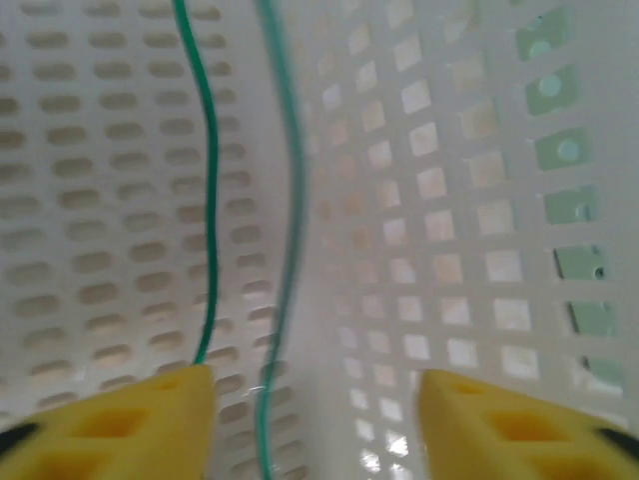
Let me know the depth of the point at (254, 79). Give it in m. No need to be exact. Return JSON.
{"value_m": 0.14}
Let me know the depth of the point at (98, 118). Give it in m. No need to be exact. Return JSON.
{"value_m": 0.12}
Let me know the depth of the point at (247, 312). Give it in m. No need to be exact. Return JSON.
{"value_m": 0.13}
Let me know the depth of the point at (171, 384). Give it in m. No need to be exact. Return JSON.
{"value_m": 0.08}
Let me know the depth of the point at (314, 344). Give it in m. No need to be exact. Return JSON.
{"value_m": 0.15}
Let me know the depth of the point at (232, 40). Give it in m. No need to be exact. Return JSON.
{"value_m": 0.14}
